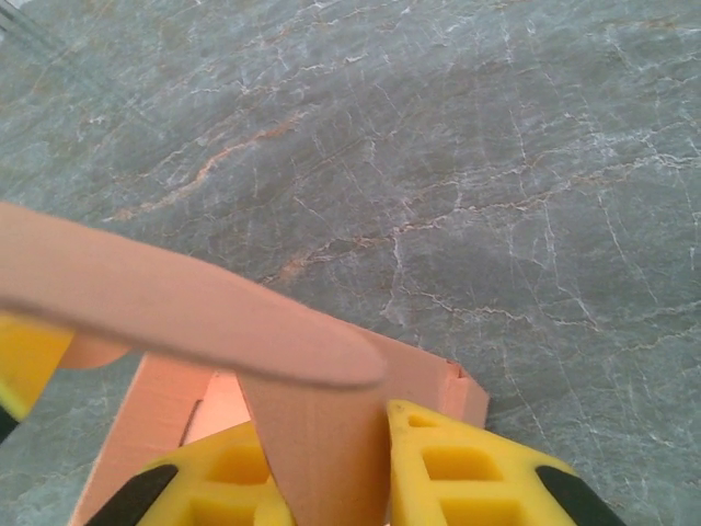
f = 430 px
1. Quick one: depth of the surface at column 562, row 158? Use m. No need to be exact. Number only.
0.19
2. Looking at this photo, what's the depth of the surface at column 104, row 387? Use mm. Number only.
269
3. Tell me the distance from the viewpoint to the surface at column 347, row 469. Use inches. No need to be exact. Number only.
3
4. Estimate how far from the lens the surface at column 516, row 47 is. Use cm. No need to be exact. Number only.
22
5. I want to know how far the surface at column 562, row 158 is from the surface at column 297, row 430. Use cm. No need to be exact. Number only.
18
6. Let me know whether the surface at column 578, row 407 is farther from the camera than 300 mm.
Nope.
